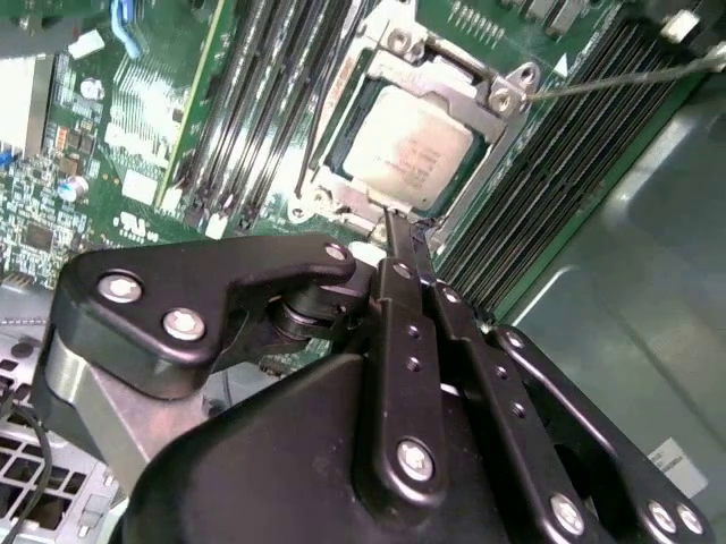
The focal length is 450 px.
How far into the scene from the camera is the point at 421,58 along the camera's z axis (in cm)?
16.9

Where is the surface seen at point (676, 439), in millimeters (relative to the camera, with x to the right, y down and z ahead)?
(95, 51, 134)

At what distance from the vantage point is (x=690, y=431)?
0.131m

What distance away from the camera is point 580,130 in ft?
0.599

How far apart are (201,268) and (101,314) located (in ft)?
0.073

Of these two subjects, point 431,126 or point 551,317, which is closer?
point 431,126

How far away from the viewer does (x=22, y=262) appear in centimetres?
21.4

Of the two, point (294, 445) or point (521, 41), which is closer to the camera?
point (294, 445)

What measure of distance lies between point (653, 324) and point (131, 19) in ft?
0.692

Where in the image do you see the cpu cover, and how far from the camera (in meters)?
(482,85), 0.174 meters

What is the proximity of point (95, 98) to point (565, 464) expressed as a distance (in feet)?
0.661

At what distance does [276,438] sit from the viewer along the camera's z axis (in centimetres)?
6.3

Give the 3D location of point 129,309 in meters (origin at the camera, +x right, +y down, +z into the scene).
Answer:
(-0.035, 0.006, 0.067)

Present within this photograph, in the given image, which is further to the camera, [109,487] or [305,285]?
[109,487]

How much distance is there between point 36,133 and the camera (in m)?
0.178

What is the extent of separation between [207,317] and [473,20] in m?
0.150

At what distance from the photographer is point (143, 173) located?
0.192 metres

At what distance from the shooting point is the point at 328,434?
6.8cm
